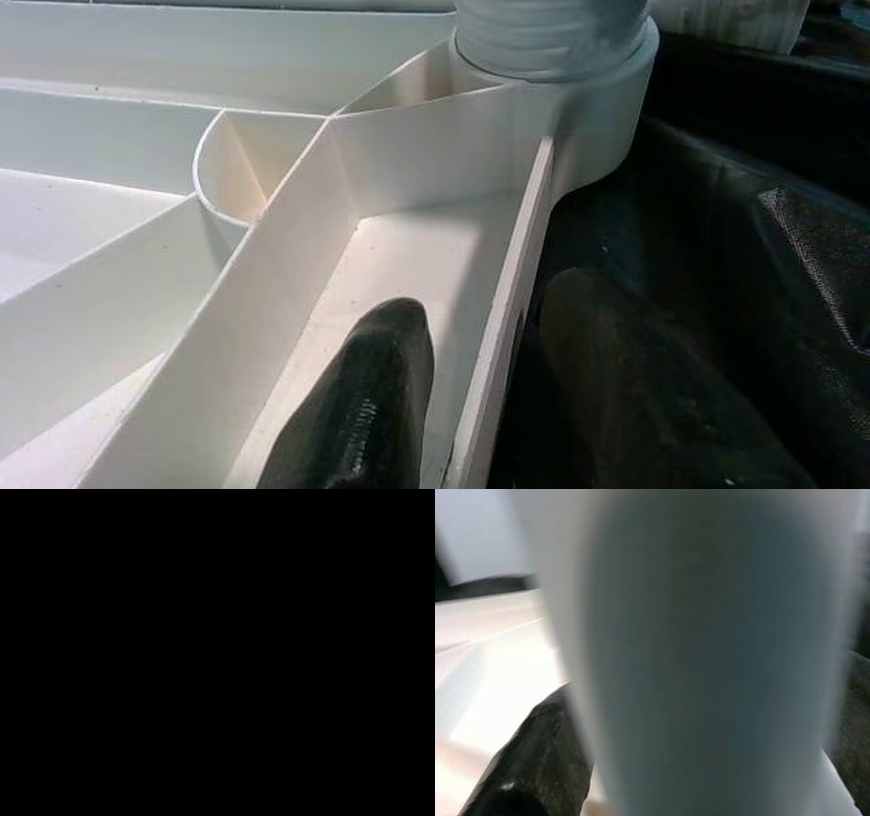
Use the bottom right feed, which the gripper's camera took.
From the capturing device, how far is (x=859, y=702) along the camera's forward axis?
70mm

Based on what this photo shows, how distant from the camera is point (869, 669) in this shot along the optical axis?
0.251 ft

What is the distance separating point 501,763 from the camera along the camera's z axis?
0.220ft

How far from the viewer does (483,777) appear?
0.236 feet

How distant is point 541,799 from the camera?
0.206 feet

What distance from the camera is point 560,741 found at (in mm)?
72

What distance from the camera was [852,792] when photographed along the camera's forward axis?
0.244ft

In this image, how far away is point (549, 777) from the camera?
6.6cm
